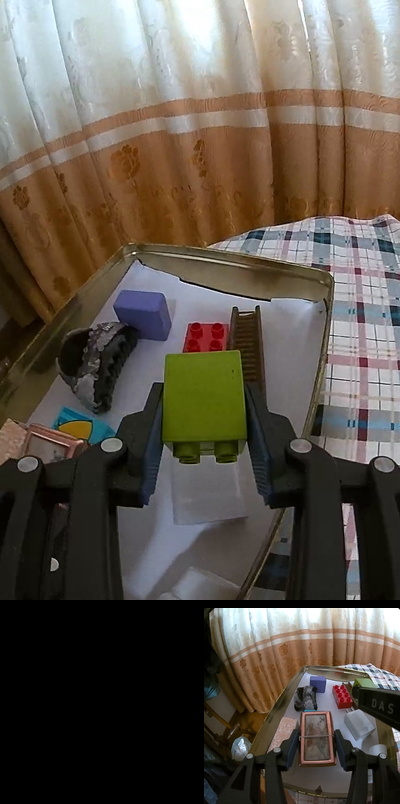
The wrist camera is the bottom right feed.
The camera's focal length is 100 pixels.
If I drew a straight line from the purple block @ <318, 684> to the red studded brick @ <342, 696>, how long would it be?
about 2.5 inches
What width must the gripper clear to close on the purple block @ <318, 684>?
about 1.5 inches
